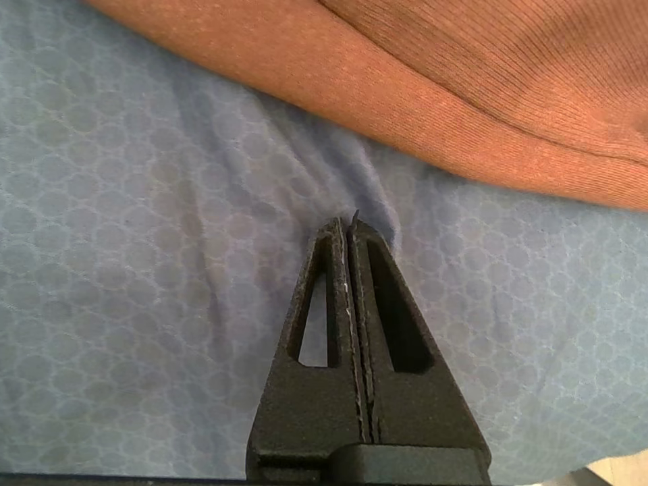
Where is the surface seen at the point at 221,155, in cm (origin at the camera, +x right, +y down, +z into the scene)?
(-2.7, -2.3, 11.6)

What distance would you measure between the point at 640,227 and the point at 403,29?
10.9 centimetres

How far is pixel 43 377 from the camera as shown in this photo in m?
0.108

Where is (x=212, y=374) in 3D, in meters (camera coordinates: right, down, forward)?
(-0.031, 0.037, 0.120)

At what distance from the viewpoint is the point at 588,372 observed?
149mm

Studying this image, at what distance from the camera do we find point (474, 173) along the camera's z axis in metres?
0.126

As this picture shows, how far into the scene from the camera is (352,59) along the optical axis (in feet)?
0.353

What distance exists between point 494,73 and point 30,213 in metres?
0.123

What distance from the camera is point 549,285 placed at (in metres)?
0.146

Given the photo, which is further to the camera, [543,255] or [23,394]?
[543,255]

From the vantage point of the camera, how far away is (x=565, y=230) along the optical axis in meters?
0.146

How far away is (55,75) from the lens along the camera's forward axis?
104 mm

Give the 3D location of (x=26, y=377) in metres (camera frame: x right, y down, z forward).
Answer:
(-0.075, 0.034, 0.106)

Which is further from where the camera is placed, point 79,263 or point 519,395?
point 519,395

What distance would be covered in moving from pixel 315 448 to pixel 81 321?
7.5cm

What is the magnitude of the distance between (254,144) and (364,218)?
3.7 centimetres

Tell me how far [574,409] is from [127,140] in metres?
0.163

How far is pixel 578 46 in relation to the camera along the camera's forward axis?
125mm

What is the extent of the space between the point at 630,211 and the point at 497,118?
6.7cm

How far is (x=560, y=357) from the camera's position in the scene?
0.146 meters
